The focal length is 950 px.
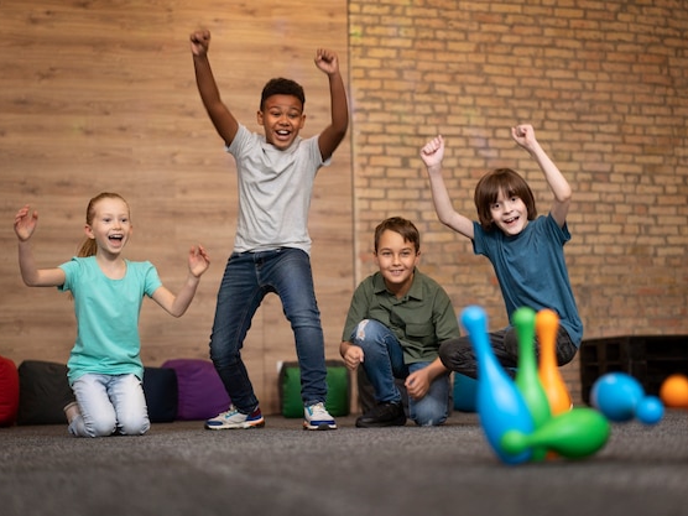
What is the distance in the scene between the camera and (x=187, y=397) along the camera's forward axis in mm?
5369

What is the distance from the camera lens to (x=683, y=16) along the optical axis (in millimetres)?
6816

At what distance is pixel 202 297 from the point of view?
5.91 metres

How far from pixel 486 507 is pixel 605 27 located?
5962 mm

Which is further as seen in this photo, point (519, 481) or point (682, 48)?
point (682, 48)

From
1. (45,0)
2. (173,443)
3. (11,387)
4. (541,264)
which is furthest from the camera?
(45,0)

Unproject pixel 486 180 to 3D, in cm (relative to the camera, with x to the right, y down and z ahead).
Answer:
(51, -28, 338)

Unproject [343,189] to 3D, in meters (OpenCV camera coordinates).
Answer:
(0.00, -0.44, 6.16)

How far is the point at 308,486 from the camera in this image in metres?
1.51

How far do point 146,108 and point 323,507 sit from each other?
4.98 metres

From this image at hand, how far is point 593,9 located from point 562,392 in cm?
509

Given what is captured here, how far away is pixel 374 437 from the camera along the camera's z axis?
2.73 m

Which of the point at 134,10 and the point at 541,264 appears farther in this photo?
the point at 134,10

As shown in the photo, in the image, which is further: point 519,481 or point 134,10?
point 134,10

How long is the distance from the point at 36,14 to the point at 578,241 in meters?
3.81

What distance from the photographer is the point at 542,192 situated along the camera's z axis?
21.2 feet

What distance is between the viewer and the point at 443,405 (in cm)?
354

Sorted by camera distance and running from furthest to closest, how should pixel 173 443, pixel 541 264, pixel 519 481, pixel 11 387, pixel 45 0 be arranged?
pixel 45 0
pixel 11 387
pixel 541 264
pixel 173 443
pixel 519 481

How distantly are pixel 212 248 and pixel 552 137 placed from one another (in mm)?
2447

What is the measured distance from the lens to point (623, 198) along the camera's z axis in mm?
6594

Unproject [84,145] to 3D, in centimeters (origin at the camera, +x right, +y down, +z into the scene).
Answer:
(-159, -69, 585)

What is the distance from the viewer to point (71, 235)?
5769 mm

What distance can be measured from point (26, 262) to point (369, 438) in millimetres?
1525
